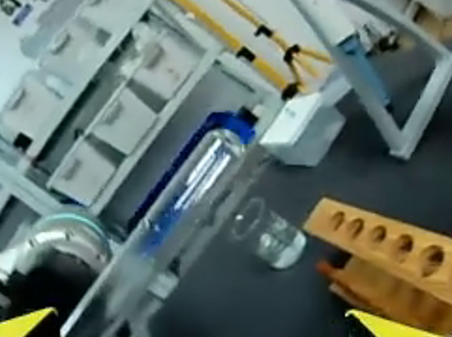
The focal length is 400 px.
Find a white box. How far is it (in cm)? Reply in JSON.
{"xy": [85, 171], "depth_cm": 180.8}
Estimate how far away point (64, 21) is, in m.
2.234
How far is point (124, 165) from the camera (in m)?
1.858
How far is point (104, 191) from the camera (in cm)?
185.6
